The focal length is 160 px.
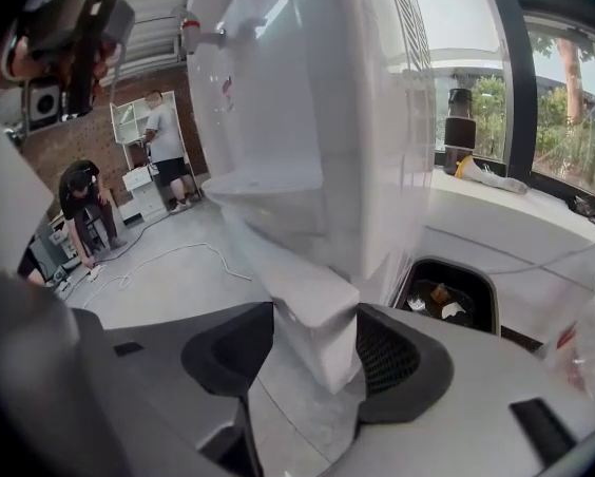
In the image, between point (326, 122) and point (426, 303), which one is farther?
point (426, 303)

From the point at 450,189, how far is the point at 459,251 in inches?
5.41

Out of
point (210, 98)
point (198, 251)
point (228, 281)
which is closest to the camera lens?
point (210, 98)

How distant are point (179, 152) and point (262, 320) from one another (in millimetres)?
2581

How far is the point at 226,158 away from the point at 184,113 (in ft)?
10.81

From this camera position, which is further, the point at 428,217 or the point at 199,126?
the point at 428,217

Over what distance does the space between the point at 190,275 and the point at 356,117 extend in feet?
3.23

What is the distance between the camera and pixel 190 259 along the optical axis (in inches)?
36.54

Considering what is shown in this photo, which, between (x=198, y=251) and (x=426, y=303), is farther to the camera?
(x=198, y=251)

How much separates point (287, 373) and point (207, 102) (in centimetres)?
58.4

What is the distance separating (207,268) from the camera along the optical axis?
2.696ft

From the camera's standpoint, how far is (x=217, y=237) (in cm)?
110.0

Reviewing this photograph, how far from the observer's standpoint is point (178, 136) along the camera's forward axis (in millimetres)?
1700

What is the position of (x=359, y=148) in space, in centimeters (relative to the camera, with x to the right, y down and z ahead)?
(2.6, -3.9, 6.0)

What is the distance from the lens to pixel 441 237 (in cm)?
27.1

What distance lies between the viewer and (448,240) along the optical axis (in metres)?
0.26

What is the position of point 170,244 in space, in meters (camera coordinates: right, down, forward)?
(-1.051, 0.059, 1.159)

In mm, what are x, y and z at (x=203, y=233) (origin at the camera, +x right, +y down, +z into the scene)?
(-757, -31, 1203)

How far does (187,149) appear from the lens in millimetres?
2331

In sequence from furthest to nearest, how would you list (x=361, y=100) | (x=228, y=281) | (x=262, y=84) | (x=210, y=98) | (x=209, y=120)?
(x=228, y=281) > (x=209, y=120) > (x=210, y=98) > (x=262, y=84) > (x=361, y=100)

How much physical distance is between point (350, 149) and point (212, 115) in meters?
0.26

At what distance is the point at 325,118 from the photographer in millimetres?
62

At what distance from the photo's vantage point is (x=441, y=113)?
1.224 ft
